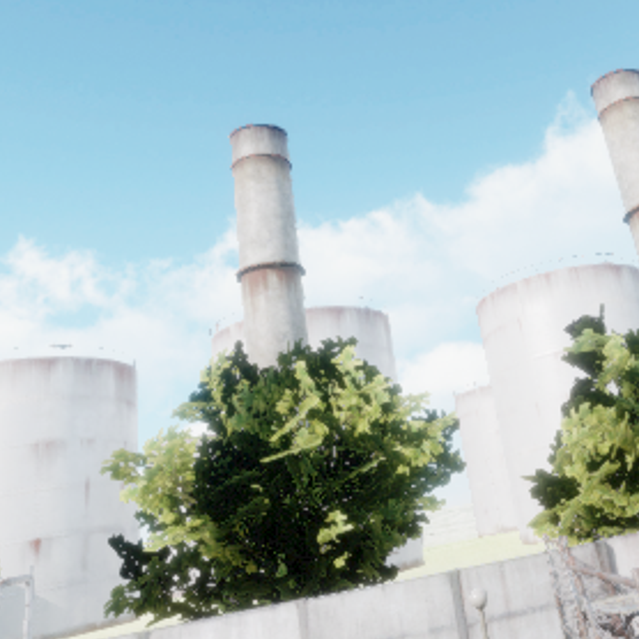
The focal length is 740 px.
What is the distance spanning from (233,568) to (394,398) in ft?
18.0

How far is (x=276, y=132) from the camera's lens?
7036 centimetres

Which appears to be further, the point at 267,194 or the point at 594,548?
the point at 267,194

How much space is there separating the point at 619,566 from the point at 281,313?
170ft

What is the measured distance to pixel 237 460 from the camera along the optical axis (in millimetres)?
19273

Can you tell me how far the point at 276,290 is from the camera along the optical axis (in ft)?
215

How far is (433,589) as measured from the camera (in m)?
14.5

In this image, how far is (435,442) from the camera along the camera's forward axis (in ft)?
67.0

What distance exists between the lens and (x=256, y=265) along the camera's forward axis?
65.8 meters

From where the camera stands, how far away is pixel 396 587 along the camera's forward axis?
14.6 metres

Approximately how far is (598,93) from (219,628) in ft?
214

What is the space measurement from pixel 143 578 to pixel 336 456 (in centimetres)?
494

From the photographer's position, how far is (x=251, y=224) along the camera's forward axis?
2653 inches

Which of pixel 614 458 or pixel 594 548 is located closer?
pixel 594 548

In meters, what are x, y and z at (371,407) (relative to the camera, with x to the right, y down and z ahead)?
(1.42, 2.04, 18.39)

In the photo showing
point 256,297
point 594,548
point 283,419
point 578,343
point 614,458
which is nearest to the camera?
point 594,548

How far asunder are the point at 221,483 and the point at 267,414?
186 cm

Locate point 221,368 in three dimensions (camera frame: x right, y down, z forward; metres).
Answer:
(-2.38, 1.16, 20.97)

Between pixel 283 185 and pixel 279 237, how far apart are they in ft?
18.3

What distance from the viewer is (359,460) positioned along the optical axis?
19238 millimetres

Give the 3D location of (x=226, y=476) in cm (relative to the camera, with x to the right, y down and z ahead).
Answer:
(-198, 361, 1902)

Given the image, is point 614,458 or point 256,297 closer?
point 614,458

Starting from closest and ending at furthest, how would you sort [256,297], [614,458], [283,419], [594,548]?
[594,548] → [614,458] → [283,419] → [256,297]
